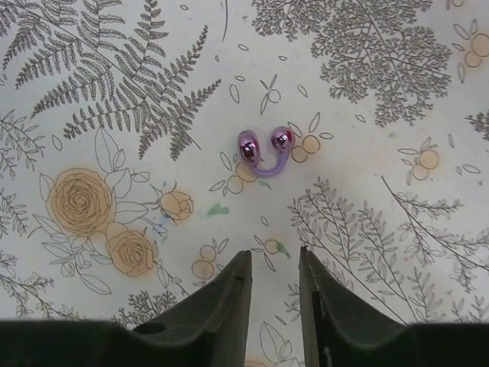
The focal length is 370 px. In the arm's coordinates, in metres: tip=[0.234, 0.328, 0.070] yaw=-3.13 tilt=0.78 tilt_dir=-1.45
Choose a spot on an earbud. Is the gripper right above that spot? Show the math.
Earbud: at (283, 140)
Going straight down, the gripper lands at: (287, 236)
Gap right in the picture ~ -0.001 m
Gap up in the picture ~ 0.051 m
Picture right, in the arm's axes = (cos(yaw), sin(yaw)) = (cos(-3.13), sin(-3.13)) = (-1.000, -0.012)
Picture up, in the arm's axes = (-sin(yaw), cos(yaw)) = (0.012, -1.000)
Move = gap right * picture right + gap up * picture up = -0.001 * (-1.000, -0.012) + 0.051 * (0.012, -1.000) = (0.002, -0.051) m
Target = tip + move = (0.234, 0.328) + (0.002, -0.051) = (0.236, 0.277) m
Distance to move = sqrt(0.002**2 + (-0.051)**2) = 0.051 m
Lined up (within 0.02 m)? 0.051 >= 0.02, so no
